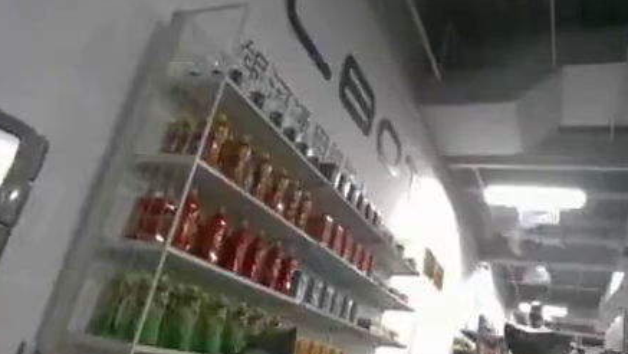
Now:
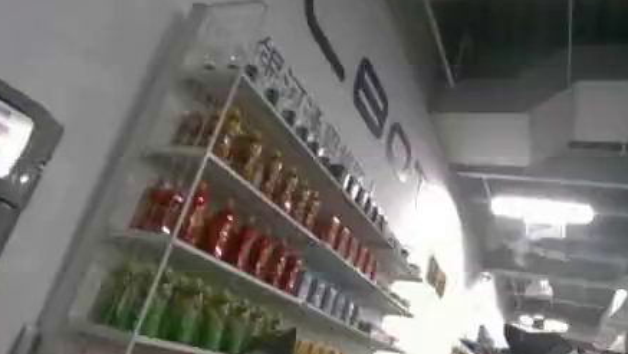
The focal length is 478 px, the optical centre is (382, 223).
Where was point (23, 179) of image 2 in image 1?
[12, 196]
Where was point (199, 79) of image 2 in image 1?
[183, 87]
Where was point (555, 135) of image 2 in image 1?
[543, 122]
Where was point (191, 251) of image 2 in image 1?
[186, 257]
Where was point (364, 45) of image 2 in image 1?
[348, 42]
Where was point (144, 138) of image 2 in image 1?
[132, 148]
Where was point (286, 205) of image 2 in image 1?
[279, 207]
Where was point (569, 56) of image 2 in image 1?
[553, 43]
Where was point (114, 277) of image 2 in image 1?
[110, 287]
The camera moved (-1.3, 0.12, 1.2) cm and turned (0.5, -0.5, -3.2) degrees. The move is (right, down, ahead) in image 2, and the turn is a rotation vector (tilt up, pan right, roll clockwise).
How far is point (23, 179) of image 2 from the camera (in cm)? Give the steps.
Same point in image 1: (12, 196)
Lens distortion: small
Corrected for the turn = (12, 196) rotated by (-0.5, 0.5, 3.2) degrees = (21, 180)
Shift in x = 21 - 23 = -2 px, too small to triangulate
Depth by eye: about 61.2 cm
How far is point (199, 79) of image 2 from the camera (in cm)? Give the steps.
Same point in image 1: (183, 87)
Lens distortion: small
Corrected for the turn = (183, 87) rotated by (-0.5, 0.5, 3.2) degrees = (196, 81)
Shift in x = 196 - 199 = -3 px, too small to triangulate
Depth by eye: about 173.8 cm
